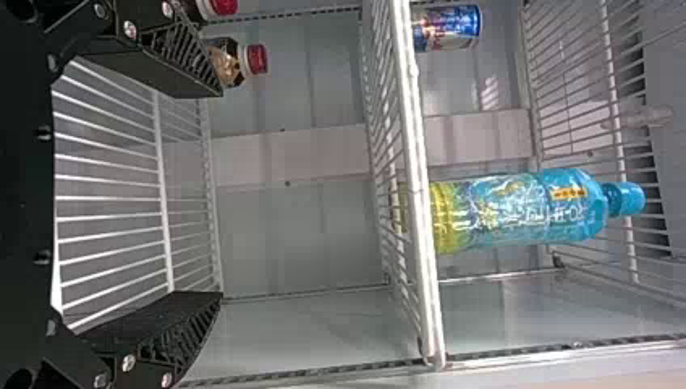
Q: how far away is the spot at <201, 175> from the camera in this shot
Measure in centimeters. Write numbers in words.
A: fifty-nine centimetres
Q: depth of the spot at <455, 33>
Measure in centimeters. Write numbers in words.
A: forty-four centimetres
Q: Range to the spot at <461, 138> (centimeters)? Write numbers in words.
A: fifty-nine centimetres
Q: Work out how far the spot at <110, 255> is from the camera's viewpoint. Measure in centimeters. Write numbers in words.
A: sixty centimetres
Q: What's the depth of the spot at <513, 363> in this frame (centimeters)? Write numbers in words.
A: twenty-nine centimetres
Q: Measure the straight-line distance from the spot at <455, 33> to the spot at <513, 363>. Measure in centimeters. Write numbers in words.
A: thirty-seven centimetres
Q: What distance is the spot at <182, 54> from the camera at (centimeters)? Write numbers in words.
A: fifteen centimetres
